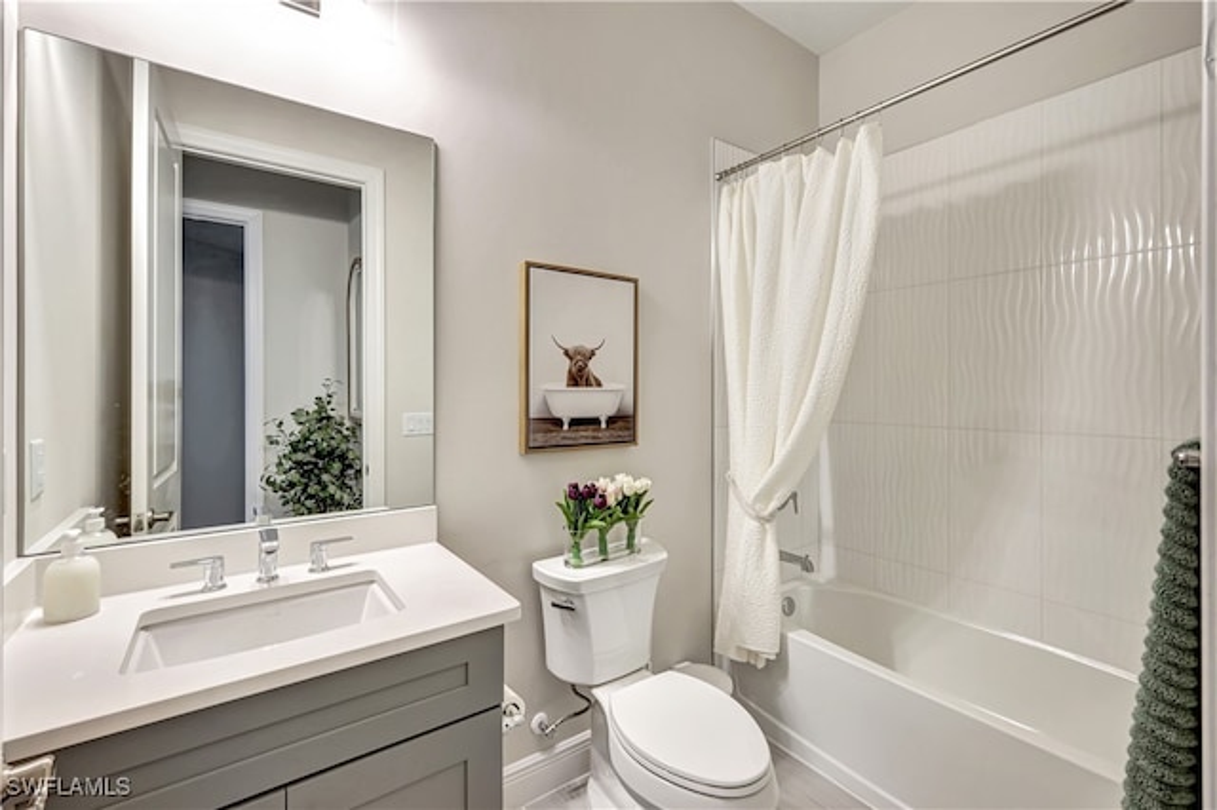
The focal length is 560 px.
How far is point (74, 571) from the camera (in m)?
1.03
